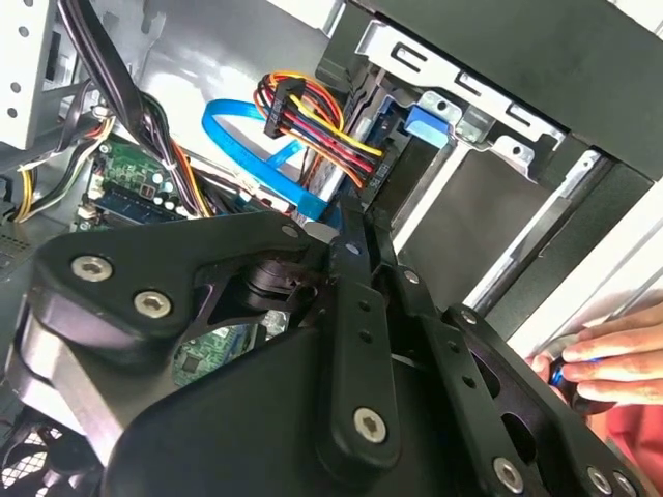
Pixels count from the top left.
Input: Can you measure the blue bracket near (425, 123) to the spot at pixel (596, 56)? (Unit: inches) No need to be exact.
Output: Around 2 inches
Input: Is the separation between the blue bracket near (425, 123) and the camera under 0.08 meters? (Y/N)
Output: N
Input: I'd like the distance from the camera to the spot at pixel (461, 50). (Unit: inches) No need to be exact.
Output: Around 5 inches
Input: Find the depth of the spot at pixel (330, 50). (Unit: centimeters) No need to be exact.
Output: Around 14 centimeters
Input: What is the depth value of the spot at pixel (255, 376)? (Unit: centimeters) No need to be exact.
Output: Around 7 centimeters
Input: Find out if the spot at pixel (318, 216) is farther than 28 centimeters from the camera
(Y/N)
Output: N
